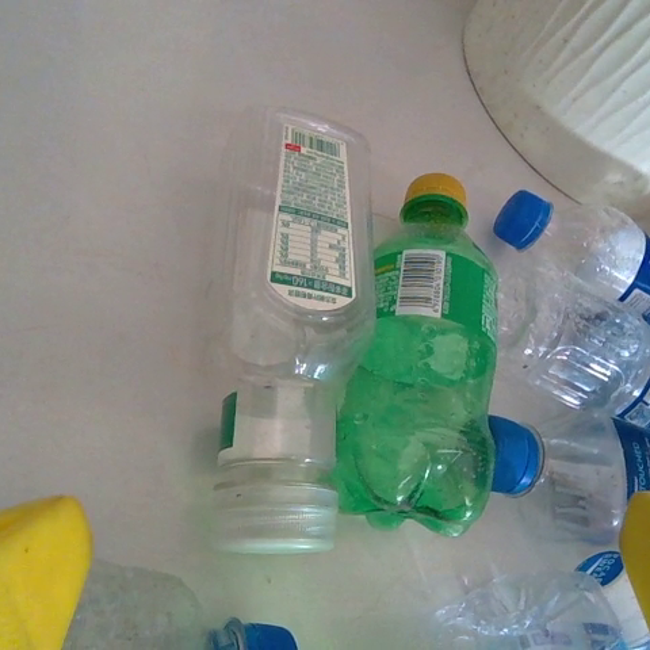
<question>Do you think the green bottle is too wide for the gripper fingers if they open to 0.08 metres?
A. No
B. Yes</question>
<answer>A</answer>
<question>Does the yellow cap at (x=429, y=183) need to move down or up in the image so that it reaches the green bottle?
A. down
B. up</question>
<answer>A</answer>
